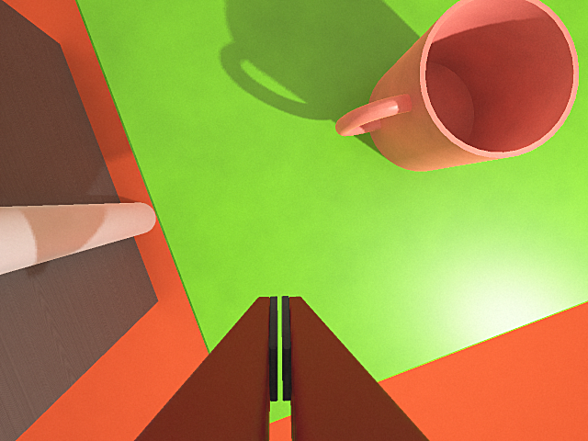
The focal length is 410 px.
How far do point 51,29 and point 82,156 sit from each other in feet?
1.367

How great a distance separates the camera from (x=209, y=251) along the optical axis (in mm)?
315

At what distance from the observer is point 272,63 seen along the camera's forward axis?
0.311 metres

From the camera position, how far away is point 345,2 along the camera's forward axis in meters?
0.313

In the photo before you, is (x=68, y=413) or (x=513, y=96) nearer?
(x=513, y=96)

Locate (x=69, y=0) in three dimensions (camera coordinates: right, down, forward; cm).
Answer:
(-62.5, -61.2, 114.0)

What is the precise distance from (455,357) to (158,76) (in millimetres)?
1265

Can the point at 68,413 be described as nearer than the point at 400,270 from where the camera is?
No

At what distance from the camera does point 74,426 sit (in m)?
1.202

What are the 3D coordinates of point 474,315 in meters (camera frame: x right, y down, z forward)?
(0.147, 0.078, 0.334)

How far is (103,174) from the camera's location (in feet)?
3.681

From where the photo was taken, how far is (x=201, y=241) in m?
0.314

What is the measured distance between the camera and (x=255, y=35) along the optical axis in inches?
12.18

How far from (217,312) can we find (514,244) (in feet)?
0.802

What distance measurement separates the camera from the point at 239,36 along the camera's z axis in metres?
0.308

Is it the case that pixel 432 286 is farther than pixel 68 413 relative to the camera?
No

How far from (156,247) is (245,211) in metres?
0.953

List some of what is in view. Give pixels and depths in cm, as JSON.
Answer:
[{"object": "mug", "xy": [473, 87], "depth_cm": 31.2}]
